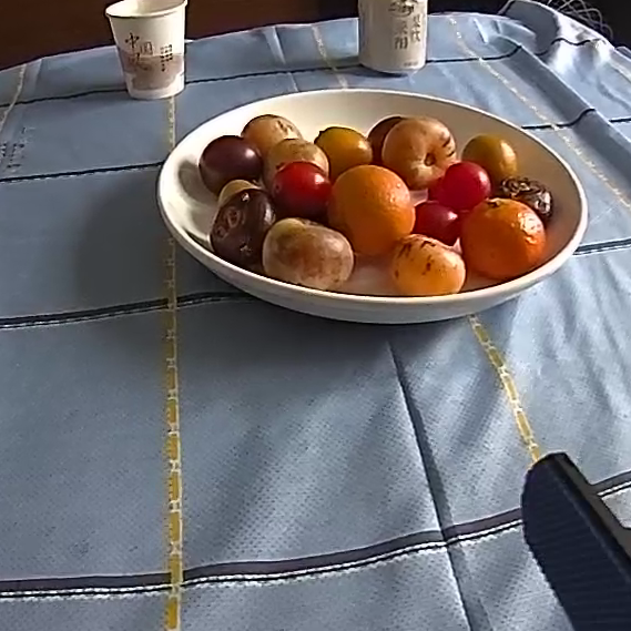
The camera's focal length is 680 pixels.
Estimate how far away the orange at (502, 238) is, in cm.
35.2
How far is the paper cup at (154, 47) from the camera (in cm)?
60.0
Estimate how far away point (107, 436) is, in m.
0.296
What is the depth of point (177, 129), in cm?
55.1
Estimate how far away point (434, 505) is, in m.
0.257
